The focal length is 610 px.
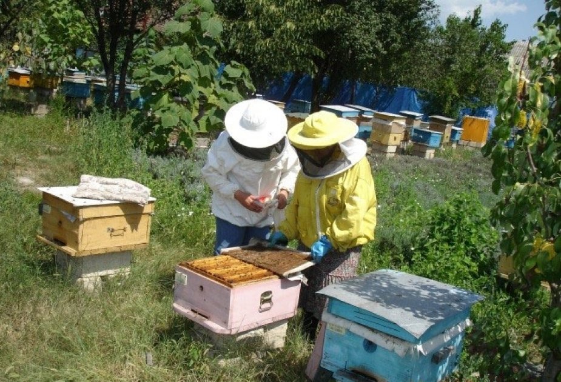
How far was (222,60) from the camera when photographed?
13.8m

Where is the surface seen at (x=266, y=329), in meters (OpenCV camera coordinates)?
(-0.08, 0.77, 3.37)

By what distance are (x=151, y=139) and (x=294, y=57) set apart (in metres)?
6.47

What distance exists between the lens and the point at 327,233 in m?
3.43

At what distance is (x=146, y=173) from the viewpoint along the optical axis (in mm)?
6219

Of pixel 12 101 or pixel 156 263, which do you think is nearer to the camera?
pixel 156 263

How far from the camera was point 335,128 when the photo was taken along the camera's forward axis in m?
3.35

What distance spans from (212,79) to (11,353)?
4.70 metres

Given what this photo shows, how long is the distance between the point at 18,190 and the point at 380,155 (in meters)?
7.37

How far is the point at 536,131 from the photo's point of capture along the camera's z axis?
2131 millimetres

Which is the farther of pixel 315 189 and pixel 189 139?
pixel 189 139

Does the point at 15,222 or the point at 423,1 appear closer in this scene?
the point at 15,222

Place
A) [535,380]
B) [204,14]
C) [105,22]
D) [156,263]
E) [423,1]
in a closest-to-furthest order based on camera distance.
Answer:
[535,380] < [156,263] < [204,14] < [105,22] < [423,1]

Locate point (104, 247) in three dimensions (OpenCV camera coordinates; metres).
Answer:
(-1.15, 0.37, 3.96)

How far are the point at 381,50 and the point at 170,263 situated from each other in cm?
1309

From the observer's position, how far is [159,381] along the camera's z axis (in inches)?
122

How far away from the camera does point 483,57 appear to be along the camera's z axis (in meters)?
20.7

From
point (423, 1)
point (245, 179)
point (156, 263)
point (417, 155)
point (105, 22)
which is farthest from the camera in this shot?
point (423, 1)

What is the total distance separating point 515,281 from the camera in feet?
8.50

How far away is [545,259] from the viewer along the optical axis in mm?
2152

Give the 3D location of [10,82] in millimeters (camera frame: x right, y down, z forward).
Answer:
(-4617, -1858, 10406)

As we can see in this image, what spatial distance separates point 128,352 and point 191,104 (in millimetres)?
4119

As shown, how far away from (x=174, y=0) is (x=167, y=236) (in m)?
5.95
